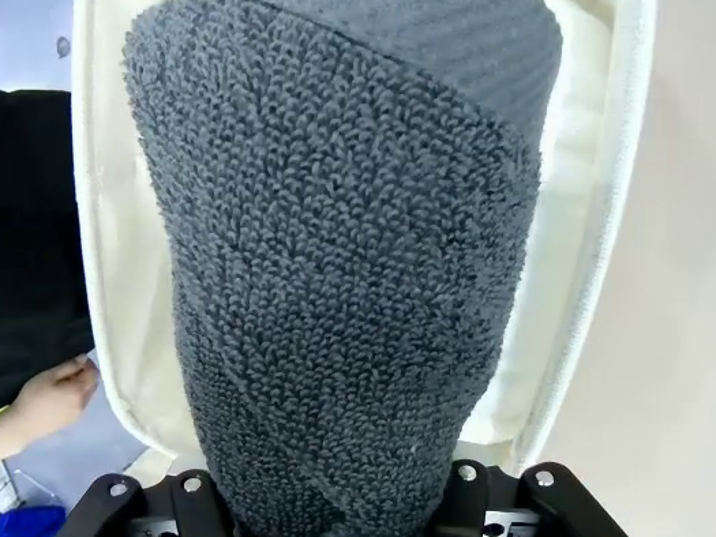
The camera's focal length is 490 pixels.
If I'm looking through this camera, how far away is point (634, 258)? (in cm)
Roughly 24.1 cm

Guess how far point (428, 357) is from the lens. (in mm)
Roughly 75 mm

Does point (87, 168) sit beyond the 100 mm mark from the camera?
Yes

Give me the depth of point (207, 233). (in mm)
Roughly 66 mm

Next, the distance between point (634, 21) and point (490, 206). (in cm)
Roughly 10.1 cm

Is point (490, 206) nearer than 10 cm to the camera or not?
Yes

